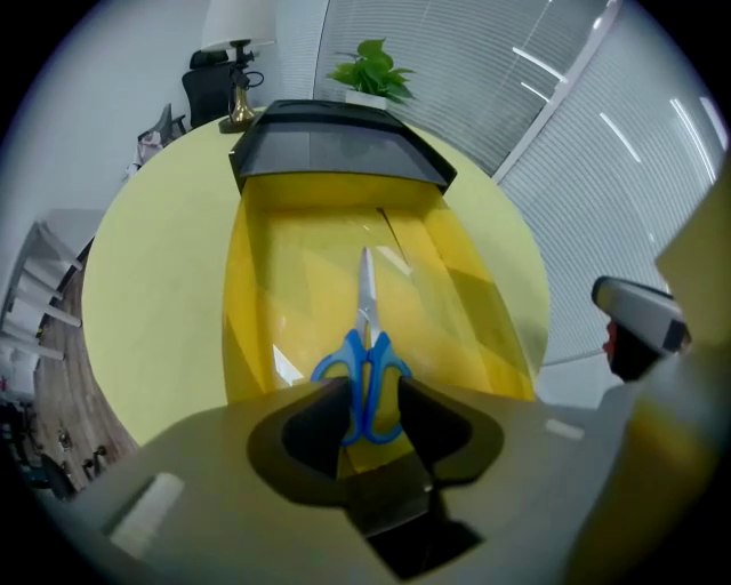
In this picture, how far from the camera is the box at <246, 287>? A rough figure will do. Write numbers in words. Answer: Four inches
does point <508, 326> exceed 2.8 inches in distance from the camera
Reply YES or NO. Answer: YES
Looking at this photo, what's the depth of point <470, 266>? A rough figure will do. Write numbers in words. Answer: Six inches
